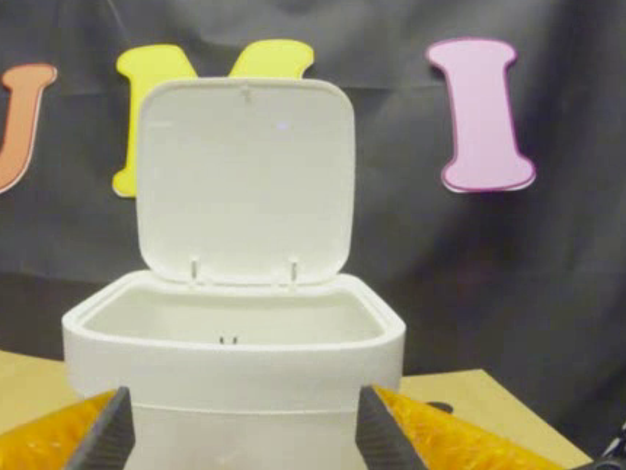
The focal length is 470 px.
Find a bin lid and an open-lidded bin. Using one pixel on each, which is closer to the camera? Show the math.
Bin lid: pixel (243, 137), depth ≈ 39.9 cm
Open-lidded bin: pixel (243, 387), depth ≈ 22.8 cm
Depths: 22.8 < 39.9
Closer to the camera: open-lidded bin
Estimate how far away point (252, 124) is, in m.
0.397
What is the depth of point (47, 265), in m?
0.781
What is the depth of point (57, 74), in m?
0.803
